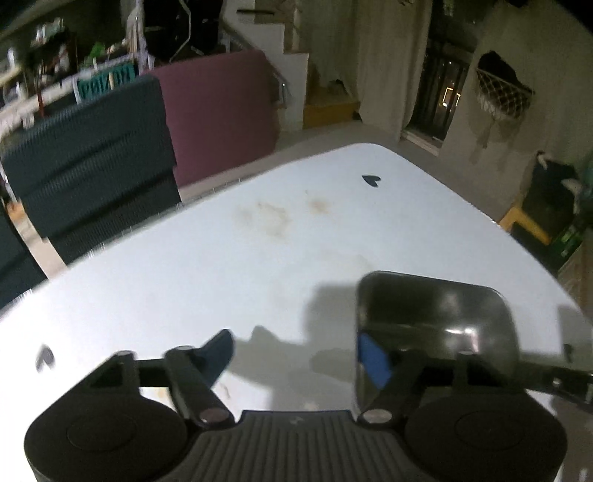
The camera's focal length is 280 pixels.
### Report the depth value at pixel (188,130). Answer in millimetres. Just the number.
1274

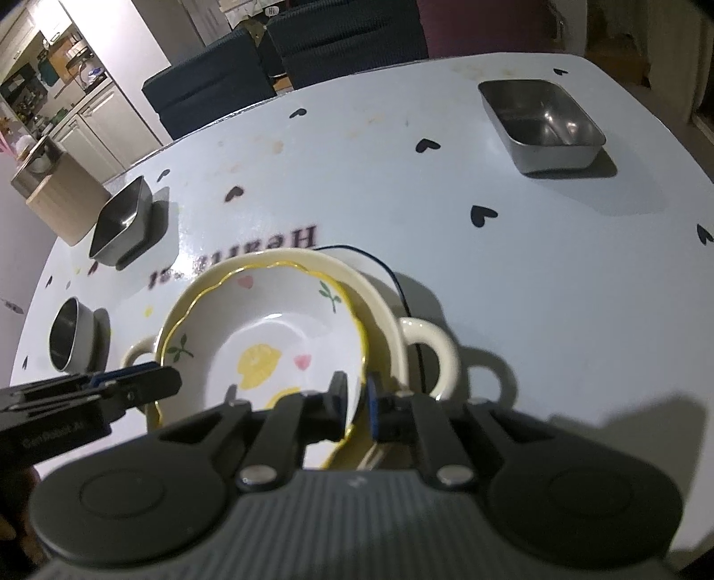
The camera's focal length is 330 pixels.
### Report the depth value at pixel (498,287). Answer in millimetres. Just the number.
224

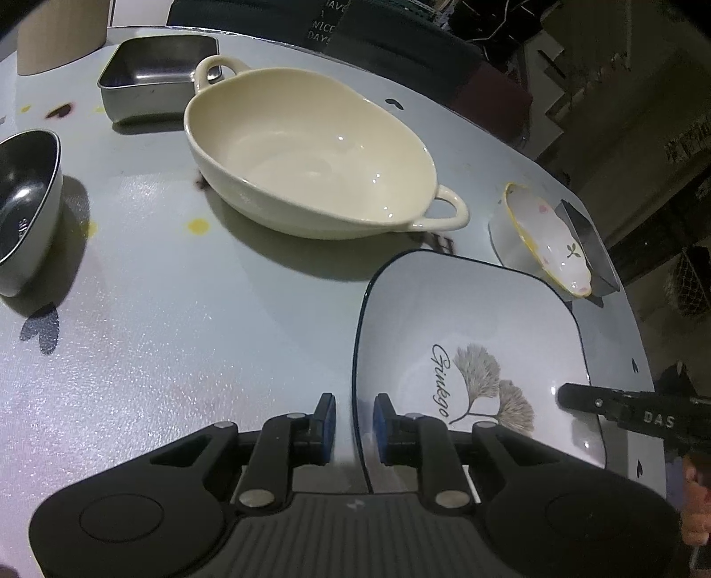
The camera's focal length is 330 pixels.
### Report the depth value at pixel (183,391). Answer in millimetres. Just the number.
143

